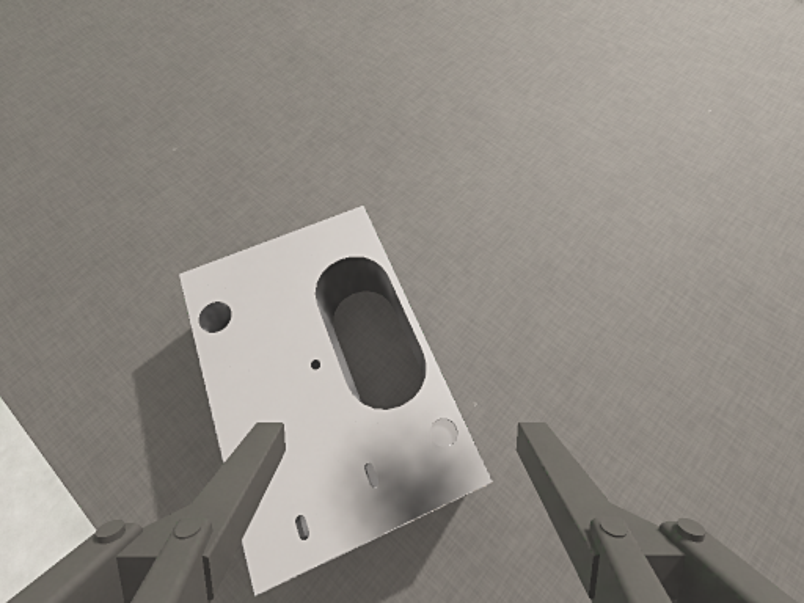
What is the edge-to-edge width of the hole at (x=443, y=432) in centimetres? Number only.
1.7
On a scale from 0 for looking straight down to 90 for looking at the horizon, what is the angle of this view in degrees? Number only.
21
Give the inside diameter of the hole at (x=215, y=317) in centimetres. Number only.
2.3
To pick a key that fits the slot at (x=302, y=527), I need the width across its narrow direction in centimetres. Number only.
0.6
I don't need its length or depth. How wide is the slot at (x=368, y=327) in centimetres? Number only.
5.4
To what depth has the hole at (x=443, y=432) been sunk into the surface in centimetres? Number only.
0.4
